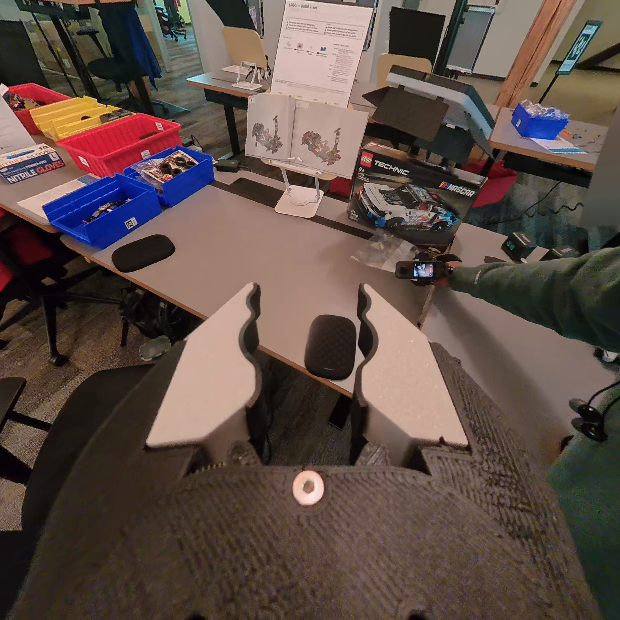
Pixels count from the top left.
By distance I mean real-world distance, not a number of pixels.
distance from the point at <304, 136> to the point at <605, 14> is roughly 749 centimeters
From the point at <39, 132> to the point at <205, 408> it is 209 centimeters.
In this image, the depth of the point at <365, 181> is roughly 91 centimeters.
